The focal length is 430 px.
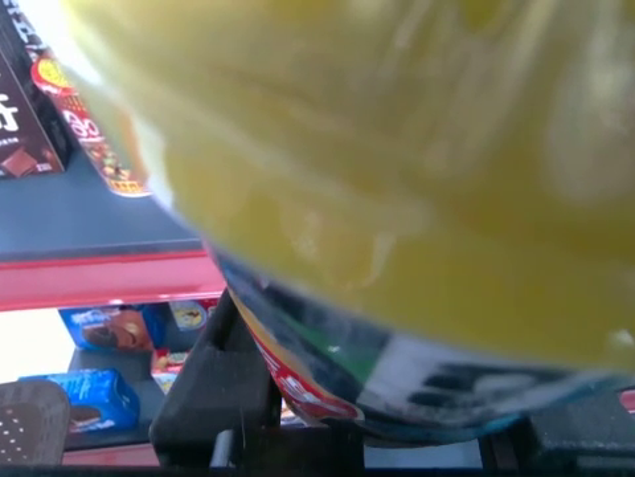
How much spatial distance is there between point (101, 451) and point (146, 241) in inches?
17.65

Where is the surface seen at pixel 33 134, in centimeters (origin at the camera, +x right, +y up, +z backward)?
(-23.5, 8.6, -36.4)

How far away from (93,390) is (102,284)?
31.7 centimetres

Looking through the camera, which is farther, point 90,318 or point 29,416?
point 90,318

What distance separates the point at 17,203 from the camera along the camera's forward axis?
366mm

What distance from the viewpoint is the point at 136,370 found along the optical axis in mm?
730

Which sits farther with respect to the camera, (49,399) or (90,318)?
(90,318)

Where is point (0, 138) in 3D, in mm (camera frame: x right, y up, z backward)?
(-260, 82, -360)

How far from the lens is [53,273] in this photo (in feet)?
1.088

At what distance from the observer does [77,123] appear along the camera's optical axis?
31.9 centimetres

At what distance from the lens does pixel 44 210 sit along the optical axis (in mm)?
360

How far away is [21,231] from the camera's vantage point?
1.130ft

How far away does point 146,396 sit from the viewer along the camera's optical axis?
0.680 metres

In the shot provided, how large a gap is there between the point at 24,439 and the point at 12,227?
162 mm

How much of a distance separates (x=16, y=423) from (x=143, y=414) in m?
0.374

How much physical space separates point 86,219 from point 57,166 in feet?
0.243

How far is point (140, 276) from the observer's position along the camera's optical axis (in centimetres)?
34.1

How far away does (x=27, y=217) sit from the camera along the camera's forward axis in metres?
0.354

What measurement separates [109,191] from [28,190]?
69mm

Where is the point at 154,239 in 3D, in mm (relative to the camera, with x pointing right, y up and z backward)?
(-127, -1, -340)
